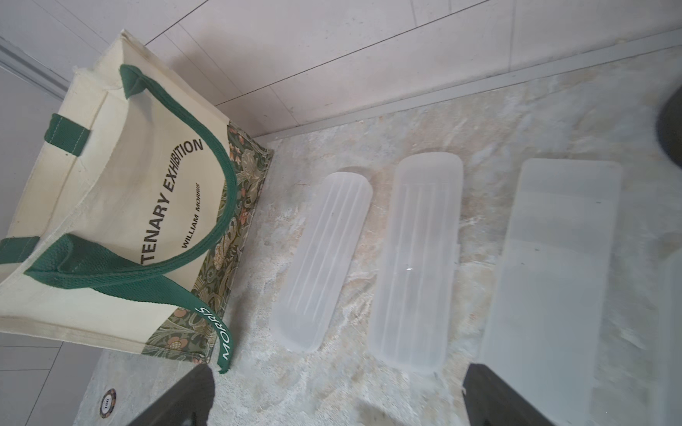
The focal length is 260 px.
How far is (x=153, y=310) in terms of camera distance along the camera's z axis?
0.30m

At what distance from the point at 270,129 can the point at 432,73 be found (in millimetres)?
287

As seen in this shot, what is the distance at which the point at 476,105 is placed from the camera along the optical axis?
326mm

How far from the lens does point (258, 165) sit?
458mm

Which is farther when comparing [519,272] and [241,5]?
[241,5]

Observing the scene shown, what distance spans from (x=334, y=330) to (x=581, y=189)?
0.27 meters

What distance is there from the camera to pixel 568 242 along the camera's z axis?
222 mm

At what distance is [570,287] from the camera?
0.699 feet

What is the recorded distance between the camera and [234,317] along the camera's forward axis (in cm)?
38.5

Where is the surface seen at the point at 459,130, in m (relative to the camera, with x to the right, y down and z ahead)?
(0.146, -0.094, 0.325)

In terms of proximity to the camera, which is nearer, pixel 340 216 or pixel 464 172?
pixel 464 172

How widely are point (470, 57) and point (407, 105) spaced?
93mm

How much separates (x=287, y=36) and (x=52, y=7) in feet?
1.14

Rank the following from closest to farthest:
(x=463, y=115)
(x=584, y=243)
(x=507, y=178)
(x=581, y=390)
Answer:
(x=581, y=390) → (x=584, y=243) → (x=507, y=178) → (x=463, y=115)

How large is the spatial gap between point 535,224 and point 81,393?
85.2cm

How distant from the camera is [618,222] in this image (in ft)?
0.71

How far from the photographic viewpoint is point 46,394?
48.8cm

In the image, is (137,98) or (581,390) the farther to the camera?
(137,98)

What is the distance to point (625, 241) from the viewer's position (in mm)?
209

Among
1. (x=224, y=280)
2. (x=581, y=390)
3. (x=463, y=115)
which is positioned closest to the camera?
(x=581, y=390)

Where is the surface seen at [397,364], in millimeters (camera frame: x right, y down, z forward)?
(56, 141, 254)

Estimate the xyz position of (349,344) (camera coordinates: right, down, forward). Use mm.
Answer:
(9, 138, 286)

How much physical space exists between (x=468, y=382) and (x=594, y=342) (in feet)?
0.61
